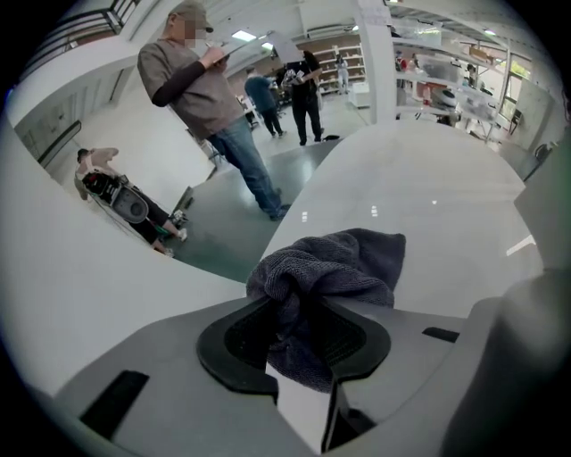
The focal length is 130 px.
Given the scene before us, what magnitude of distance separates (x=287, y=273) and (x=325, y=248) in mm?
35

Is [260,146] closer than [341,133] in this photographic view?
No

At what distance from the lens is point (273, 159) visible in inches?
73.40

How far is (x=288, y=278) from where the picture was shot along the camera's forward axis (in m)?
0.089

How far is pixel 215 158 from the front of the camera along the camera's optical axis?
3.035m

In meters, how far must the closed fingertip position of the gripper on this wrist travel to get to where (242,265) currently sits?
1.114

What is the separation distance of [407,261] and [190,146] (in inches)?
147.28

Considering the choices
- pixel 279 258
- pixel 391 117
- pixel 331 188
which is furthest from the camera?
pixel 391 117

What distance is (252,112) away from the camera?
3253 mm

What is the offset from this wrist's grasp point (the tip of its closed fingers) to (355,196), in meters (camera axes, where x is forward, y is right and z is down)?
(0.041, 0.071, -0.089)

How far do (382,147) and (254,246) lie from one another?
44.05 inches

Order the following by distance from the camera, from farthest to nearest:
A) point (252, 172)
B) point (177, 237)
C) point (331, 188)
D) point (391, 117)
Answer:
point (177, 237) > point (391, 117) > point (252, 172) > point (331, 188)

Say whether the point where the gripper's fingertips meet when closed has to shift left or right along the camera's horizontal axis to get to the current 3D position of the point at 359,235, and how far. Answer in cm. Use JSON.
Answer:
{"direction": "right", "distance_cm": 5.3}

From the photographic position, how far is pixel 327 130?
2.040 meters

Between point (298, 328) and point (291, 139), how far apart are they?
2.855 m

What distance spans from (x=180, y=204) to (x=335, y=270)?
317.1 centimetres

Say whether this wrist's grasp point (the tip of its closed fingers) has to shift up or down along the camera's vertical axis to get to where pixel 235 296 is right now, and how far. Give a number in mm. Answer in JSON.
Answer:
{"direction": "down", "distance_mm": 29}

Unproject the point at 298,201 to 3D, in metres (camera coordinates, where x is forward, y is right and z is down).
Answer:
(0.178, 0.012, -0.034)

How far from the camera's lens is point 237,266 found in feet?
3.673

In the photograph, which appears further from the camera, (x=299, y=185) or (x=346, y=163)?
(x=299, y=185)

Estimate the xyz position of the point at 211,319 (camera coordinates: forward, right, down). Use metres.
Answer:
(0.053, -0.038, 0.045)

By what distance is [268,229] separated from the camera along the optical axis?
3.888ft

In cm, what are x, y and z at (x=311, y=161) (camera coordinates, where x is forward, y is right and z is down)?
(151.3, 27.0, -78.7)

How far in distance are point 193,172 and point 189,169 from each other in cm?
11.1

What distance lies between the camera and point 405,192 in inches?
5.06

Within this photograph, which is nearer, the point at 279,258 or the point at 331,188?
the point at 279,258

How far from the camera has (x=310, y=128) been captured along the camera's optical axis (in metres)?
2.099
